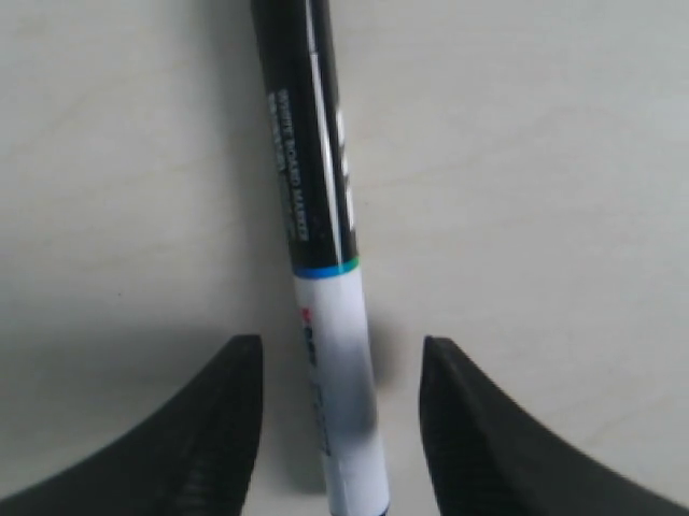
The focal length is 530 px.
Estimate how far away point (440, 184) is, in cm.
12.1
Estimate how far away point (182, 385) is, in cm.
13.4
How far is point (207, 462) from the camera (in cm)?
7.6
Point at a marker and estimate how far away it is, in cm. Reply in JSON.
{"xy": [293, 27], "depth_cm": 9.9}
